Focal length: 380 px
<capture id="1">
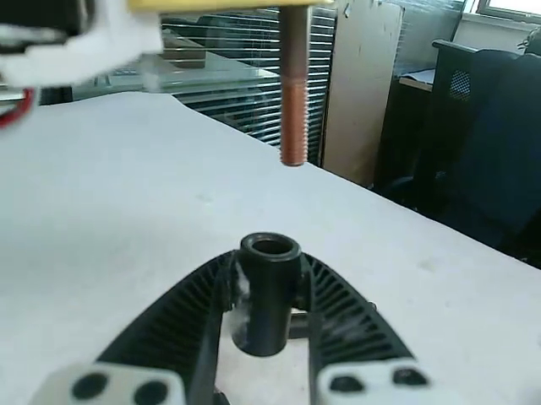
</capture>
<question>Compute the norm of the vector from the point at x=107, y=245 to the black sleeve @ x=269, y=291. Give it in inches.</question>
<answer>about 10.5 inches</answer>
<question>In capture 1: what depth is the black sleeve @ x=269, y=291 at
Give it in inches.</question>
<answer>about 4.2 inches</answer>
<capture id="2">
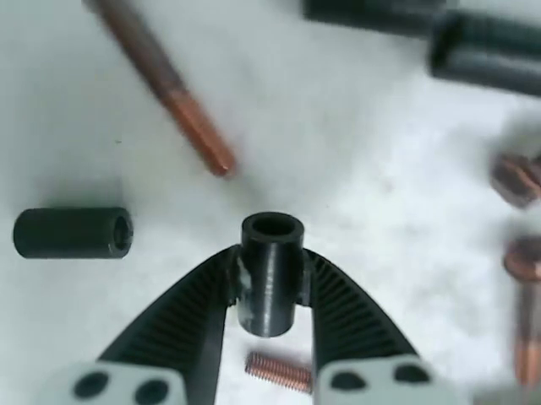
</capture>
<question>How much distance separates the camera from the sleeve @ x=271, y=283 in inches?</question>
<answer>about 4.3 inches</answer>
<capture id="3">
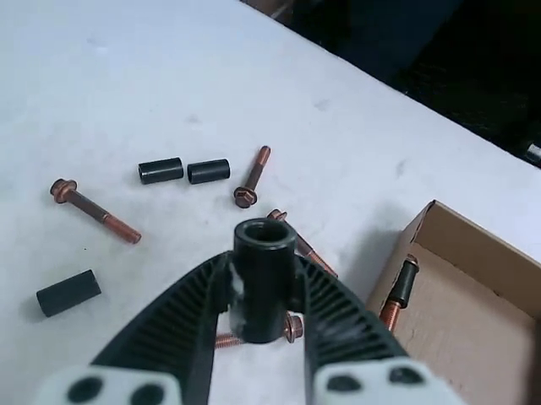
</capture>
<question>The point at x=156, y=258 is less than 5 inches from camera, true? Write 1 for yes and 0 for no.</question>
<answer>0</answer>
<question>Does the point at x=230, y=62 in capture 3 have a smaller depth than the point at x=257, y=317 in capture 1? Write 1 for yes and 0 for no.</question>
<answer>0</answer>
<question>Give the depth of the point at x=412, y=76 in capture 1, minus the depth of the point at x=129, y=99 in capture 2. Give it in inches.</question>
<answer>50.9 inches</answer>
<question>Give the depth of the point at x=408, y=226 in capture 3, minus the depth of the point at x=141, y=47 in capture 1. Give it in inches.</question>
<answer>10.1 inches</answer>
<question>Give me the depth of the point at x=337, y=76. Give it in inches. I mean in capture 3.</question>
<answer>about 18.0 inches</answer>
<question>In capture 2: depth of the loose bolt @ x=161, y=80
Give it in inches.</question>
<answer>about 4.1 inches</answer>
